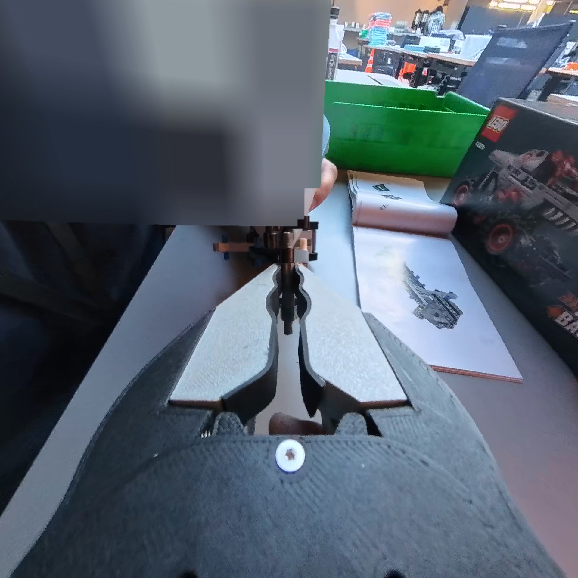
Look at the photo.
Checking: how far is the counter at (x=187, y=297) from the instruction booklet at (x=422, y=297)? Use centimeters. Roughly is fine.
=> roughly 23 cm
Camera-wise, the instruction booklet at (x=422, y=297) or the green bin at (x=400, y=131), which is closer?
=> the instruction booklet
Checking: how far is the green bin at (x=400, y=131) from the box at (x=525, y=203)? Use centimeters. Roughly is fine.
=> roughly 25 cm
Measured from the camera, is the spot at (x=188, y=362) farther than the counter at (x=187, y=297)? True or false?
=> false
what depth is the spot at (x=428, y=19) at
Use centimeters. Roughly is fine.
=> roughly 464 cm
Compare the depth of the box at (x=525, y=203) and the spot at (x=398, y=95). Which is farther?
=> the spot at (x=398, y=95)
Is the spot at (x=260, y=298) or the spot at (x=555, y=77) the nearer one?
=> the spot at (x=260, y=298)
